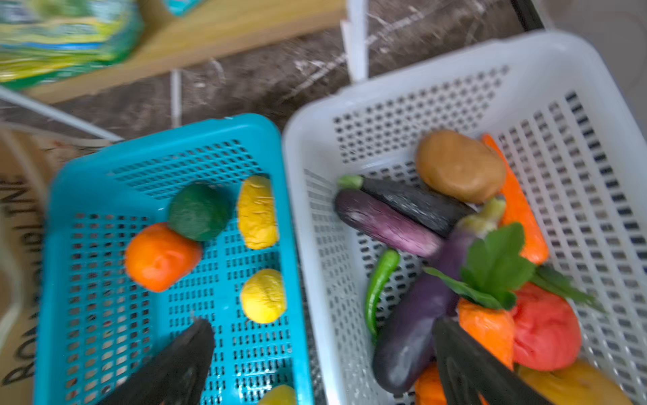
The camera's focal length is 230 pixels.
- Determine how far the end effector tips are from the orange carrot near 520,214. Roughly is fine.
- 24 centimetres
- Determine how far the end effector tips are from the yellow fruit near 264,301. Roughly is fine.
- 17 centimetres
- Determine how far the end effector tips are from the eggplant near 405,349. Roughly is fine.
- 17 centimetres
- Determine how far the end effector tips are from the white basket near 531,89. Roughly is fine.
- 28 centimetres
